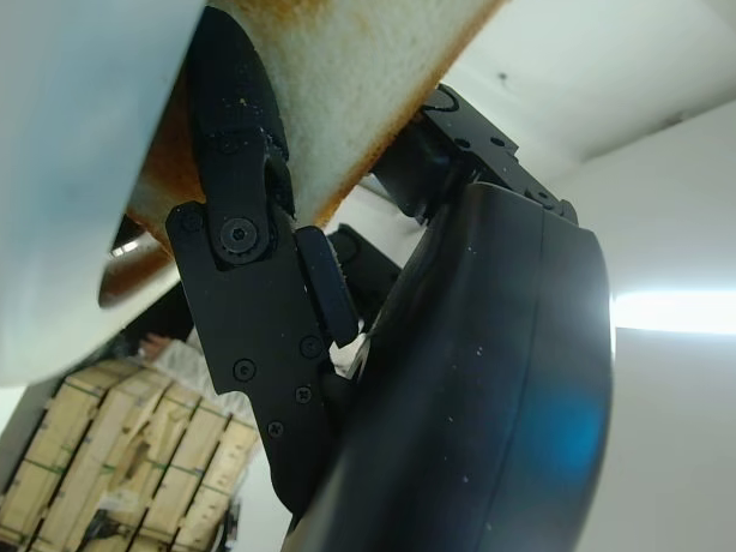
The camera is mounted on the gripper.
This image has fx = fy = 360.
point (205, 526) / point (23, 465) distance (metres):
1.7
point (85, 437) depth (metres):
2.9
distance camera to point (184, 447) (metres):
3.4
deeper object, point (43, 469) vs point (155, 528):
point (155, 528)
